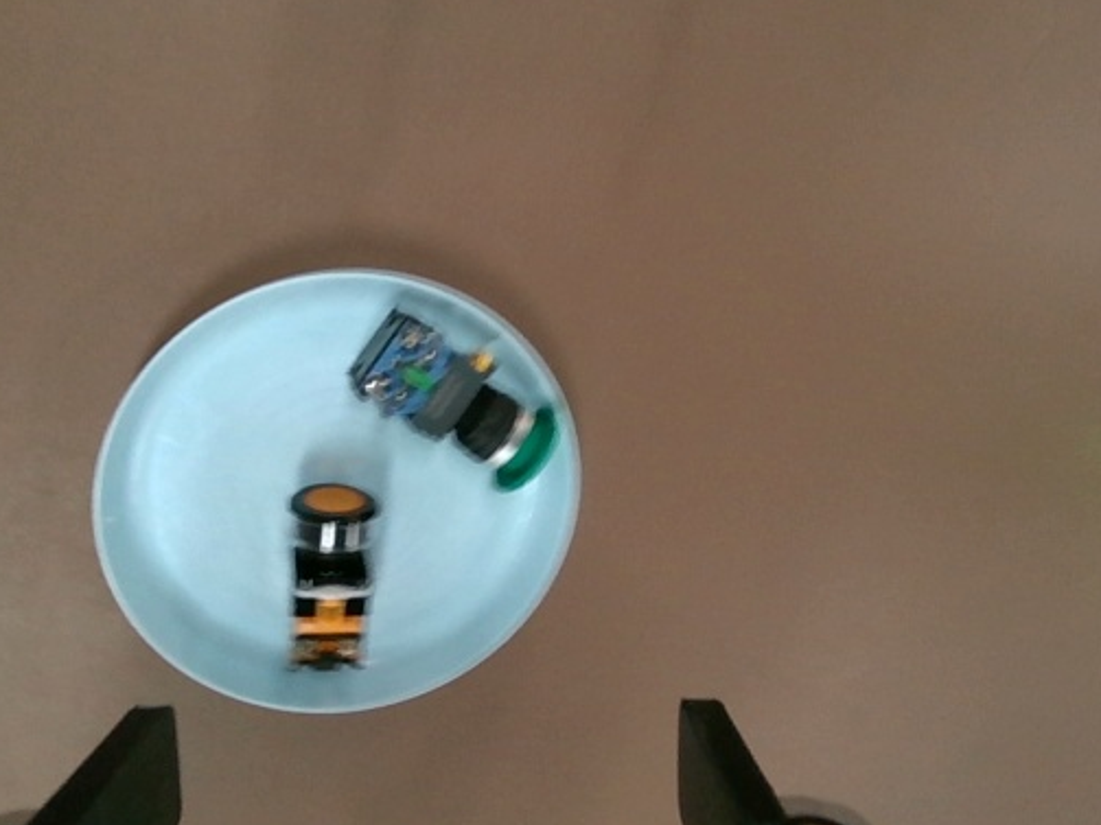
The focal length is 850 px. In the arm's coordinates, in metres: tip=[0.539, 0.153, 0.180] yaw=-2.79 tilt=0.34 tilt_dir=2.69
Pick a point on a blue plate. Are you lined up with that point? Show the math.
Blue plate: at (244, 416)
Spot straight below the gripper: (347, 411)
Offset right in the picture ~ -0.039 m
Offset up in the picture ~ 0.003 m
Picture right, in the arm's axes = (cos(yaw), sin(yaw)) = (cos(-2.79), sin(-2.79)) = (-0.939, -0.344)
Picture up, in the arm's axes = (-sin(yaw), cos(yaw)) = (0.344, -0.939)
Move = offset right * picture right + offset up * picture up = -0.039 * (-0.939, -0.344) + 0.003 * (0.344, -0.939) = (0.038, 0.011) m
Goal = tip + move = (0.539, 0.153) + (0.038, 0.011) = (0.577, 0.164) m
Distance to move = sqrt(0.038**2 + 0.011**2) = 0.040 m
Lined up (within 0.02 m)? 0.040 >= 0.02, so no
